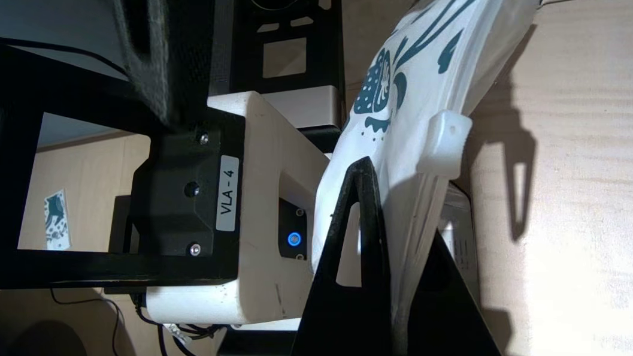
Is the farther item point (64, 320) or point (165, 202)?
point (64, 320)

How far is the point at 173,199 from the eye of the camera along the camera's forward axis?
20.6 centimetres

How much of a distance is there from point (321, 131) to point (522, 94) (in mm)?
230

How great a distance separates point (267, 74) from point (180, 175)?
342 millimetres

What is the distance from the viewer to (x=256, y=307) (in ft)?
0.72

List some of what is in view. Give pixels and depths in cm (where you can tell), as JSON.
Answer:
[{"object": "pale table", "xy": [605, 206], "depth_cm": 26.1}, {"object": "white slider", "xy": [447, 140]}]

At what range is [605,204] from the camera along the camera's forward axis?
0.856ft

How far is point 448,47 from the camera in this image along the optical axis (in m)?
0.08

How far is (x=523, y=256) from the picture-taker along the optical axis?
27.5 cm

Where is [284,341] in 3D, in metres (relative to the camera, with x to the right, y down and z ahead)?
(-0.034, 0.178, 0.421)

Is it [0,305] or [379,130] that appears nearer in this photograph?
[379,130]

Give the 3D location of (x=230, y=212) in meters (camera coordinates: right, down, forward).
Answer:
(-0.045, 0.018, 0.208)

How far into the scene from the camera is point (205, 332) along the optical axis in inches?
18.25

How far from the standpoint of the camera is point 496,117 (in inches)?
12.11

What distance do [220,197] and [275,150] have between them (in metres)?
0.07

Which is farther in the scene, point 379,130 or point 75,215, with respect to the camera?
point 75,215

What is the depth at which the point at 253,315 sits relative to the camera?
215 millimetres

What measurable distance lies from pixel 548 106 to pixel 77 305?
5.246 feet
